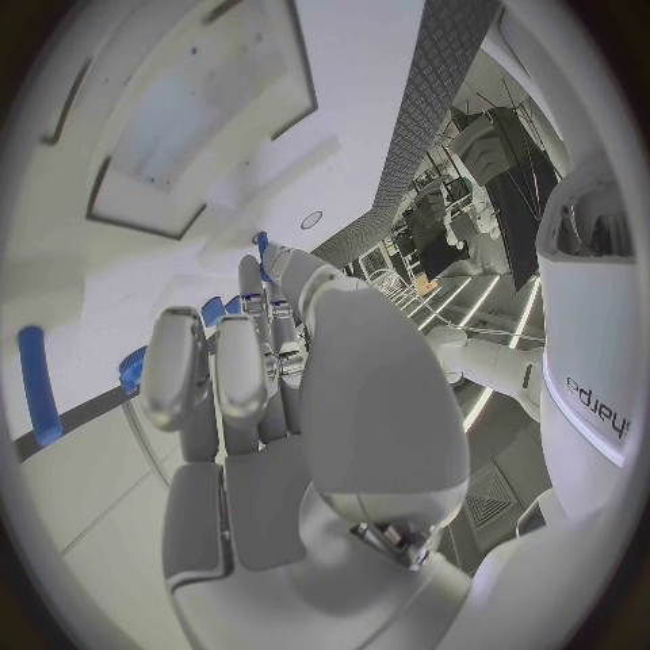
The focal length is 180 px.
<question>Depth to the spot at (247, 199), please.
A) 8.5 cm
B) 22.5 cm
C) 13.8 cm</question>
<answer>A)</answer>
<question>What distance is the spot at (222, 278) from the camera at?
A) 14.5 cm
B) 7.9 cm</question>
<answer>A)</answer>
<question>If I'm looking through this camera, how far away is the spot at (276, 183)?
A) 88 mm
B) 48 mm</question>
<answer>A)</answer>
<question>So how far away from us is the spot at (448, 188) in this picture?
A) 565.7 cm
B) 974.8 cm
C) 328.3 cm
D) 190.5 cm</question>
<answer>D)</answer>
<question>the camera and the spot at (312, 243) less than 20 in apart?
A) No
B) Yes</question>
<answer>B)</answer>
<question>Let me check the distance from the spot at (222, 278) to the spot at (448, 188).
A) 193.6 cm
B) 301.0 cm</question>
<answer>B)</answer>
